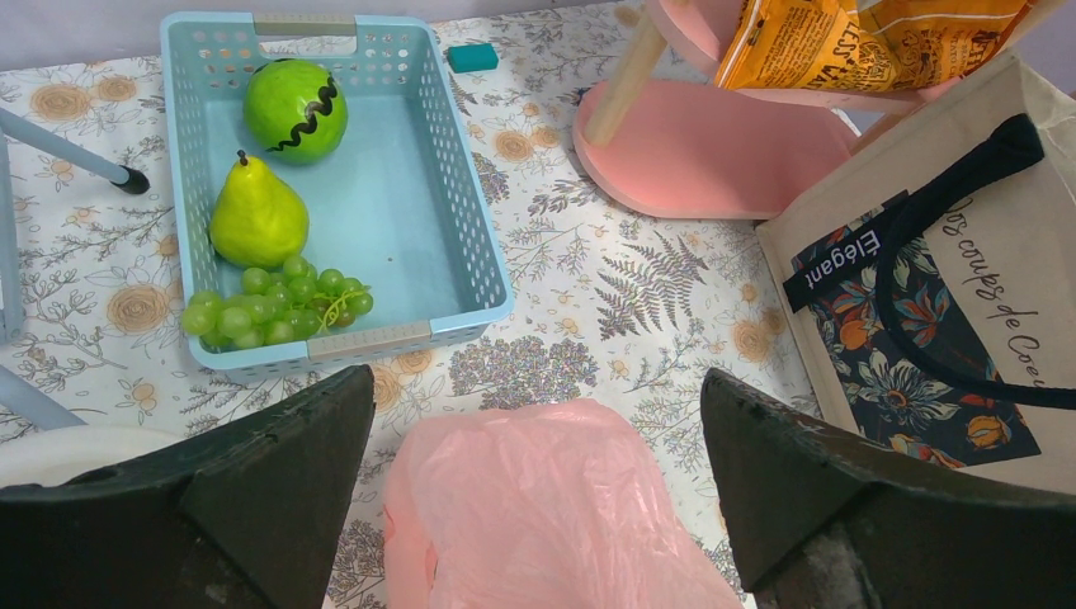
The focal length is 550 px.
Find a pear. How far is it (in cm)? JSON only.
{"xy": [259, 222], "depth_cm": 38.5}
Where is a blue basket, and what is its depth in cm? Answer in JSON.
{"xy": [401, 225], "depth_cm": 48.8}
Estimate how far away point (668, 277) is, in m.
0.555
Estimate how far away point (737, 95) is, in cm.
65.8
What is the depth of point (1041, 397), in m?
0.343
